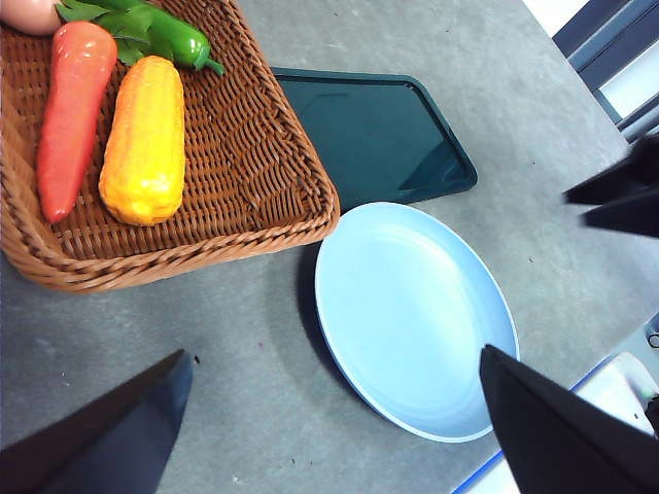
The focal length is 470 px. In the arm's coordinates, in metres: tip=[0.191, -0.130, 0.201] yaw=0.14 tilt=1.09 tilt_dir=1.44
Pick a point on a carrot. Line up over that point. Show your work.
Carrot: at (69, 113)
Spot straight below the gripper: (183, 490)
Offset right in the picture ≈ -0.117 m
Offset up in the picture ≈ 0.184 m
Picture right, in the arm's axes = (cos(yaw), sin(yaw)) = (cos(0.14), sin(0.14)) = (0.990, 0.140)
Picture up, in the arm's axes = (-sin(yaw), cos(yaw)) = (-0.140, 0.990)
Move = offset right * picture right + offset up * picture up = -0.117 * (0.990, 0.140) + 0.184 * (-0.140, 0.990) = (-0.142, 0.166) m
Goal = tip + move = (0.191, -0.130) + (-0.142, 0.166) = (0.049, 0.036) m
Length of the move = sqrt((-0.142)^2 + 0.166^2) = 0.218 m
Already lined up (within 0.02 m)? 0.218 >= 0.02, so no
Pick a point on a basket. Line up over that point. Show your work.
Basket: at (257, 196)
Spot straight below the gripper: (183, 490)
Offset right in the picture ≈ 0.009 m
Offset up in the picture ≈ 0.196 m
Picture right, in the arm's axes = (cos(yaw), sin(yaw)) = (cos(0.14), sin(0.14)) = (0.990, 0.140)
Picture up, in the arm's axes = (-sin(yaw), cos(yaw)) = (-0.140, 0.990)
Move = offset right * picture right + offset up * picture up = 0.009 * (0.990, 0.140) + 0.196 * (-0.140, 0.990) = (-0.019, 0.195) m
Goal = tip + move = (0.191, -0.130) + (-0.019, 0.195) = (0.172, 0.065) m
Length of the move = sqrt((-0.019)^2 + 0.195^2) = 0.196 m
Already lined up (within 0.02 m)? 0.196 >= 0.02, so no
